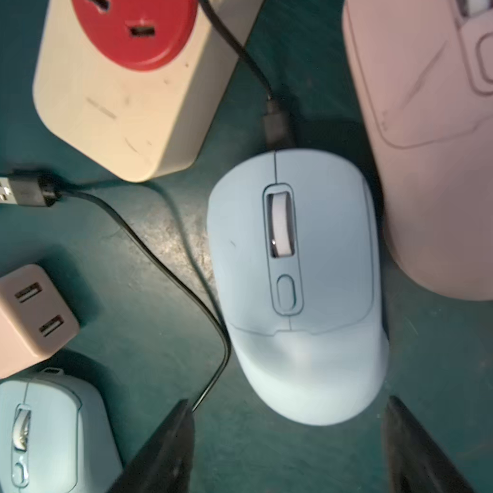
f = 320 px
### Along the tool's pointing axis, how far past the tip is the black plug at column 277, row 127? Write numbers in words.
five centimetres

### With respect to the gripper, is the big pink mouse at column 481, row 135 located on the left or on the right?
right

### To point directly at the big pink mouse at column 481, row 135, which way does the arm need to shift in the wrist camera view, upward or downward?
up

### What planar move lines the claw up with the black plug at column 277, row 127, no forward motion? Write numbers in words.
one centimetre to the left / seven centimetres up

